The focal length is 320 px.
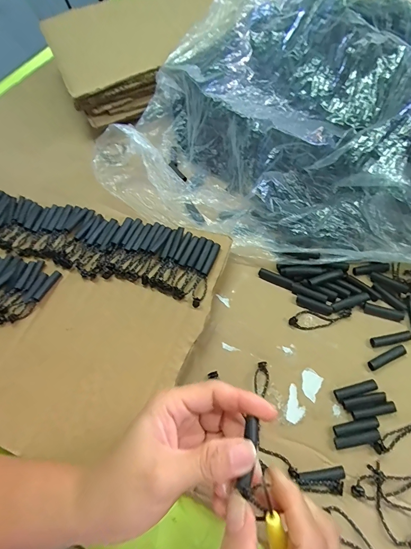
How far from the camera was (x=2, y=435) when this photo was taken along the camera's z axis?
1.003ft

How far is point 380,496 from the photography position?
261mm

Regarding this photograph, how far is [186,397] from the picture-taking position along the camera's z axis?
0.709 feet

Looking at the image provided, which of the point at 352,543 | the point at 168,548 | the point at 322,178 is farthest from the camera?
the point at 322,178

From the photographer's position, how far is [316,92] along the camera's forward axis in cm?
37.6

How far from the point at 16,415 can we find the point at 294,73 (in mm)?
484

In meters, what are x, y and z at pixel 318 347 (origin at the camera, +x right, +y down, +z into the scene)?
(0.110, 0.070, 0.316)

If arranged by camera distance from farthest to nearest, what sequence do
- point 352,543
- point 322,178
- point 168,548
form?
point 322,178 → point 168,548 → point 352,543

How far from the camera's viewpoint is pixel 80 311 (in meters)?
0.358

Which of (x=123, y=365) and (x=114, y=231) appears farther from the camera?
(x=114, y=231)

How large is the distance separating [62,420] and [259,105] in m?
0.378

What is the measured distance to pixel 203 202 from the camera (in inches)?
15.24

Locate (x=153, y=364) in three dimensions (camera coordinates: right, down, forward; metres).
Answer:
(-0.047, 0.080, 0.309)

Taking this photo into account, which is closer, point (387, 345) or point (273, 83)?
point (387, 345)

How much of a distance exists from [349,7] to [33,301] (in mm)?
538

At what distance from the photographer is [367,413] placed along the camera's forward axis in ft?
0.925

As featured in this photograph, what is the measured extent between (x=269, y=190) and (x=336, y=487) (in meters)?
0.281

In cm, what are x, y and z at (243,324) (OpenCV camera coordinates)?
(4.0, 5.0, 33.7)

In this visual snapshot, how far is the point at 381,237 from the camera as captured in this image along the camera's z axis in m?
0.317

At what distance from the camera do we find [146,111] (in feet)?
1.434

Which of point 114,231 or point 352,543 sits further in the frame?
point 114,231

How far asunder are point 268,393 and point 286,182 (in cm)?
22.7

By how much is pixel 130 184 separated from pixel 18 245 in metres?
0.154
